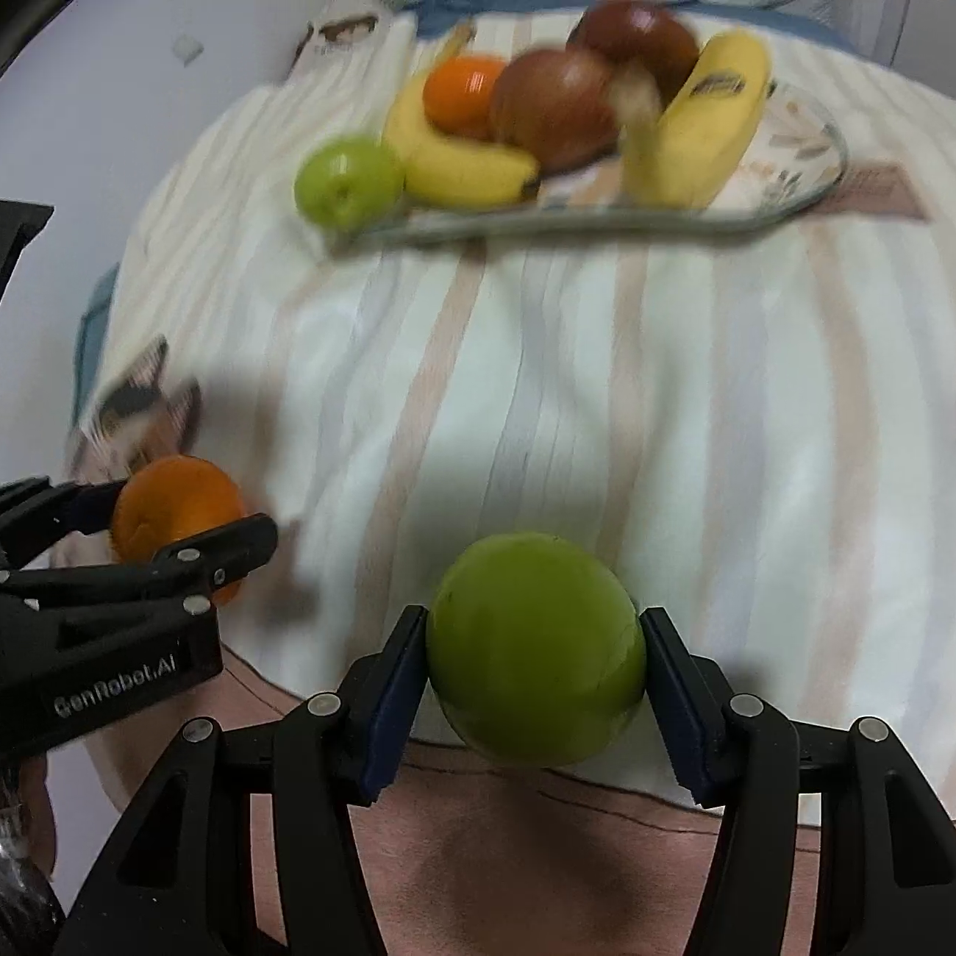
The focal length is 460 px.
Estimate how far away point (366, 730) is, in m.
0.07
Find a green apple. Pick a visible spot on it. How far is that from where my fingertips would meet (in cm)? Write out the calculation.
Where the fingertips would meet: at (539, 623), depth ≈ 12.9 cm
Green apple: at (536, 648), depth ≈ 8.8 cm
Forward = object depth − fingertip depth = 8.8 − 12.9 = -4.1 cm
Right of the fingertips ≈ -0.1 cm
Down from the fingertips ≈ -0.6 cm
Straight-line distance = √(forward² + right² + down²) = √((-4.1)² + (-0.1)² + (-0.6)²) = 4.1 cm
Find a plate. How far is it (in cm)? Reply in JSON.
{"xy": [816, 176], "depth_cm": 12.5}
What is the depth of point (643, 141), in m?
0.12
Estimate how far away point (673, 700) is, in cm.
8.2
